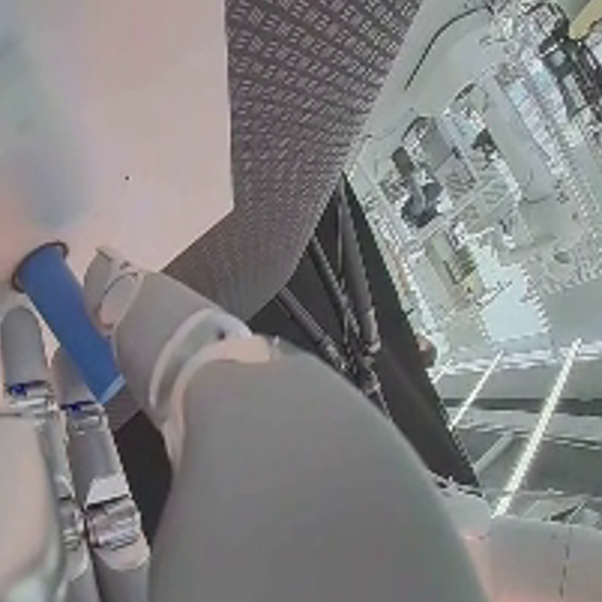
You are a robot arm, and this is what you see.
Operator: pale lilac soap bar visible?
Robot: No.
